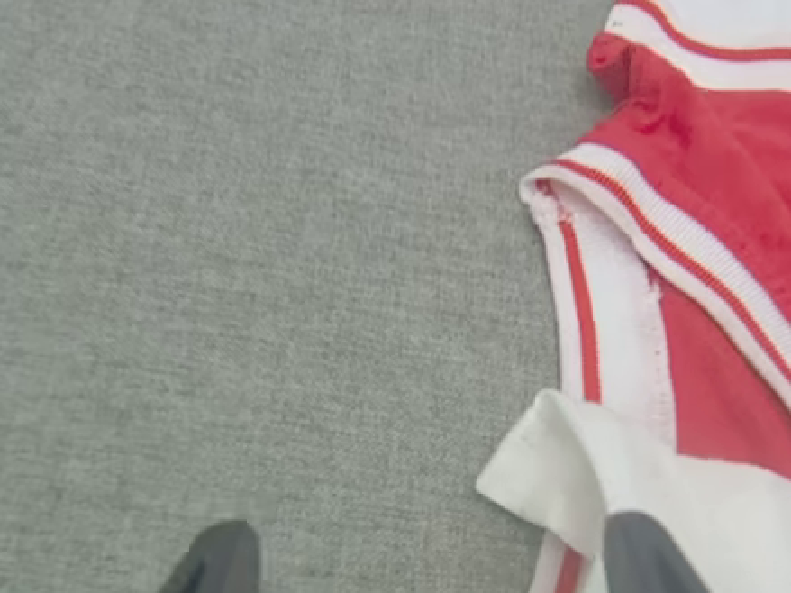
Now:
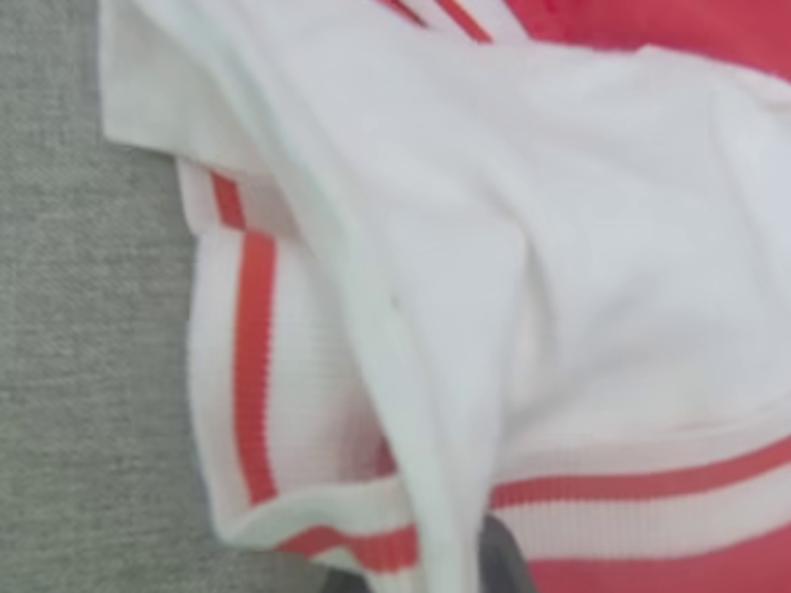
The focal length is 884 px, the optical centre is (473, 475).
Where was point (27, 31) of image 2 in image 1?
[489, 365]
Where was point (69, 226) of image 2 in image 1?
[503, 509]
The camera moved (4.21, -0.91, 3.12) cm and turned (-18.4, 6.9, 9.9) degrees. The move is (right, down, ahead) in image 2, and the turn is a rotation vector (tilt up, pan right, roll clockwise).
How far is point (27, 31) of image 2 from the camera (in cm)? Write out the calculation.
Same point in image 1: (489, 365)
Lens distortion: small
Corrected for the turn = (489, 365) rotated by (18.4, -6.9, -9.9) degrees = (330, 61)
Disparity in x = 330 - 27 = 303 px
Pixels from centre = 330 - 473 = -143 px
Depth = (focal length * move right - pixels from centre * move ahead) / disparity = (884 * 4.21 - (-143) * 3.12) / 303 = (3721.64 - (-446.16)) / 303 = 4167.8 / 303 = 13.8 cm
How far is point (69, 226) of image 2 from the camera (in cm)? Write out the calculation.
Same point in image 1: (503, 509)
Lens distortion: small
Corrected for the turn = (503, 509) rotated by (18.4, -6.9, -9.9) degrees = (375, 223)
Disparity in x = 375 - 69 = 306 px
Pixels from centre = 375 - 473 = -98 px
Depth = (focal length * move right - pixels from centre * move ahead) / disparity = (884 * 4.21 - (-98) * 3.12) / 306 = (3721.64 - (-305.76)) / 306 = 4027.4 / 306 = 13.2 cm
